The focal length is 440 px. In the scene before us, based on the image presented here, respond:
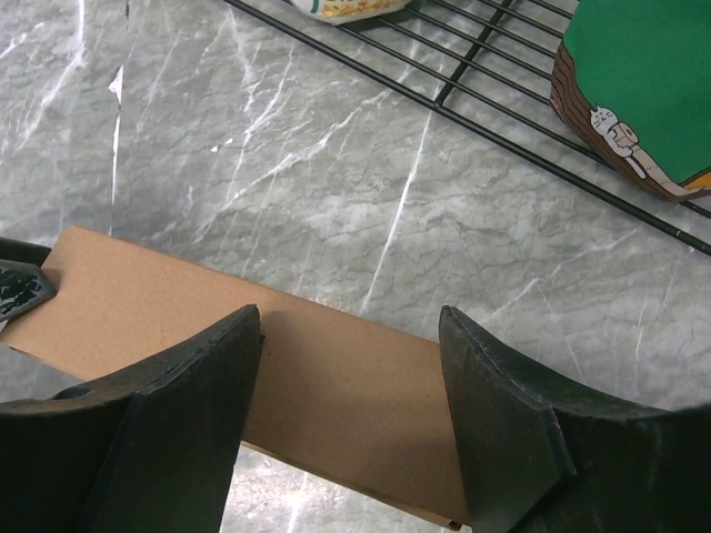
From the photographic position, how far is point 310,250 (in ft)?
0.840

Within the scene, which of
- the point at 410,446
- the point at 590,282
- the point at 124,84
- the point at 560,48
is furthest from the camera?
the point at 124,84

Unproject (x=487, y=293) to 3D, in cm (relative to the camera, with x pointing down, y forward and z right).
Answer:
(1.6, 23.9, 6.7)

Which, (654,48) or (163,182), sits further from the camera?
(163,182)

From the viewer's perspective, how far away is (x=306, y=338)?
149mm

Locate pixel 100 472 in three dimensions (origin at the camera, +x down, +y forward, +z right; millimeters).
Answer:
(30, 62, -38)

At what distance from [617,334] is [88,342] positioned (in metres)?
0.241

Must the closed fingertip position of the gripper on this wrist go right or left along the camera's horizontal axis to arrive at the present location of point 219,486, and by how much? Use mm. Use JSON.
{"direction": "left", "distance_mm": 31}

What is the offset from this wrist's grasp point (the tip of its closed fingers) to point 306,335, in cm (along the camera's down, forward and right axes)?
(0.6, 0.1, -1.5)

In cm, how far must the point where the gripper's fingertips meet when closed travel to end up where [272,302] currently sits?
2.9

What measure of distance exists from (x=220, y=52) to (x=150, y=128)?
0.068m

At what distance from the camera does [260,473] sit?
0.236 m

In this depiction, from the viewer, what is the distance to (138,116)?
0.288 meters

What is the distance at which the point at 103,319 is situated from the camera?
0.156 m

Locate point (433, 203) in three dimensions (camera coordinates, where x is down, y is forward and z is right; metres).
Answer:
(-0.035, 0.252, 0.040)

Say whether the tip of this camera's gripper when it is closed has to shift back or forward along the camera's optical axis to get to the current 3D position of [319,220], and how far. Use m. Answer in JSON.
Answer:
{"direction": "forward", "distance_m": 0.109}

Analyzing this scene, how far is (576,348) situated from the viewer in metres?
0.228

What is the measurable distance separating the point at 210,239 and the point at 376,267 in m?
0.103

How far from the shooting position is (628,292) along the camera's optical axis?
0.754 feet

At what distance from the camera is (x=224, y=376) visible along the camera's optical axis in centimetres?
11.3

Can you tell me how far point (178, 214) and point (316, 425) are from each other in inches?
7.34

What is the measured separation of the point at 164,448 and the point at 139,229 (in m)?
0.225

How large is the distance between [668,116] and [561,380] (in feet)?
0.479

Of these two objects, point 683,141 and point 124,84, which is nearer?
point 683,141

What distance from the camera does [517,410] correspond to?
2.94 inches

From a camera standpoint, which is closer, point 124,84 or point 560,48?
point 560,48

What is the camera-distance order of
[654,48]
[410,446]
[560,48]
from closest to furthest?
[410,446] < [654,48] < [560,48]
